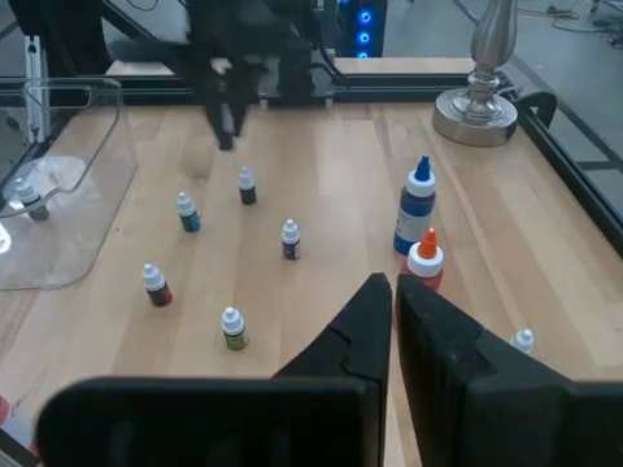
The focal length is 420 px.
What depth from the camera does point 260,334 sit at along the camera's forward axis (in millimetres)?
394

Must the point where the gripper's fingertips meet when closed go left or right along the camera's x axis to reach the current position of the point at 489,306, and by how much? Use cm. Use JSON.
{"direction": "right", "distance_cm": 15.6}

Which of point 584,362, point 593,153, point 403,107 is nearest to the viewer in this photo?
point 584,362

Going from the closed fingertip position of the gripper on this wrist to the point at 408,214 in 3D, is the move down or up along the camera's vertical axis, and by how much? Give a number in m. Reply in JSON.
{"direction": "up", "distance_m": 0.037}

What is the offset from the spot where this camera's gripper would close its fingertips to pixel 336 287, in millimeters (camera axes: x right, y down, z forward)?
(6, 37, 322)

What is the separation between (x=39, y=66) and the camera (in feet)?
2.095

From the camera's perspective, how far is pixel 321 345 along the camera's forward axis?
70mm

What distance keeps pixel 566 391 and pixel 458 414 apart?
30 millimetres

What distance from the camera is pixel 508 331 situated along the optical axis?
385mm

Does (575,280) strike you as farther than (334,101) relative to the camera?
No

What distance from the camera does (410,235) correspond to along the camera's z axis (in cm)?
43.8

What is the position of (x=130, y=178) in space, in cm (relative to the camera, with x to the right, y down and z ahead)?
(-23.0, -7.1, 56.4)

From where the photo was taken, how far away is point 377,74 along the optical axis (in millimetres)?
756

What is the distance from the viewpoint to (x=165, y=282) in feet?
1.451

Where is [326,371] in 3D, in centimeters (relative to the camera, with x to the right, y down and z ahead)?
(0.2, 2.0, 6.2)

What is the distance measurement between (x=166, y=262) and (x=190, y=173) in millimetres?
159

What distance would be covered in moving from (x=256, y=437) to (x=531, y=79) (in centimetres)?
320.0

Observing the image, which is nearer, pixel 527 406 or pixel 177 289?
pixel 527 406

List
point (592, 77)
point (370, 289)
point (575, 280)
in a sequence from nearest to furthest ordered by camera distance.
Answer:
point (370, 289)
point (575, 280)
point (592, 77)

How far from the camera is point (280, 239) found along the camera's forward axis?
482 mm

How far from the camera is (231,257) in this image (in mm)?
464

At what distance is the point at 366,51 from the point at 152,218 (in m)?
2.372

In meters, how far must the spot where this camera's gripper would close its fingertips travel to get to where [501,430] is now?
0.059

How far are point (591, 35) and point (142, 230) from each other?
411.0 cm

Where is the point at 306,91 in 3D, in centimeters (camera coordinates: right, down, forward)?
(-0.6, -23.3, 69.4)

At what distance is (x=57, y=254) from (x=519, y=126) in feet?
2.136

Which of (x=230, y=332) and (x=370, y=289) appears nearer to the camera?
(x=370, y=289)
